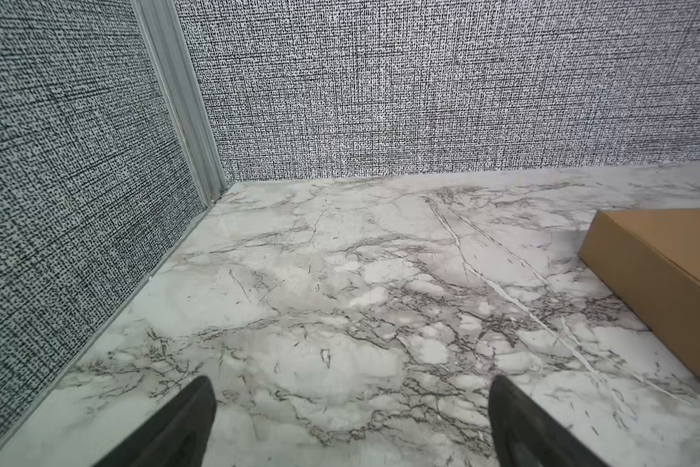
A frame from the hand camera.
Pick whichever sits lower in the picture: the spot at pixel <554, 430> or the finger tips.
The spot at pixel <554, 430>.
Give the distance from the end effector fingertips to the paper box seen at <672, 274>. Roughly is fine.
0.26 m.
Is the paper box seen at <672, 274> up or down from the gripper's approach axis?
Down.
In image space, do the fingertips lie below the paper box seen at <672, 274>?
Yes.
